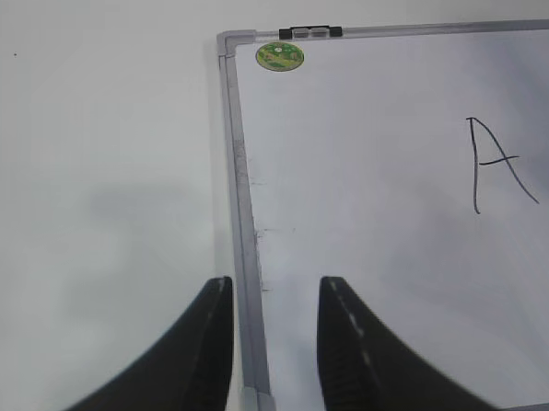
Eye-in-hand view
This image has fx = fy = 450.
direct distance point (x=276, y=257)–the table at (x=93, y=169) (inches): 7.5
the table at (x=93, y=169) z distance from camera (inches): 16.2
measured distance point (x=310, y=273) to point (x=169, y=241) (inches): 4.6
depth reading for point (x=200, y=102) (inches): 18.4
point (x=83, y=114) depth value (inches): 17.8
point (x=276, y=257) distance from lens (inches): 14.1
